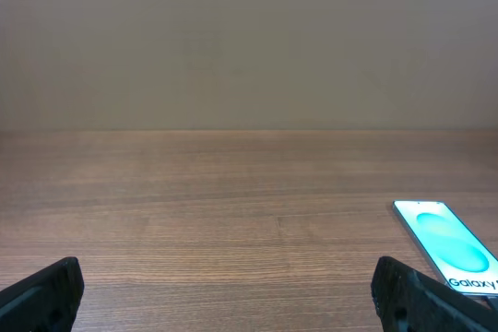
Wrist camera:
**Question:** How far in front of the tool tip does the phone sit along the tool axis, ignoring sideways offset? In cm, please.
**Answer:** Still 16.1 cm.

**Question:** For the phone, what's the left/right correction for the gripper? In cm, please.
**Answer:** Approximately 24.8 cm to the right.

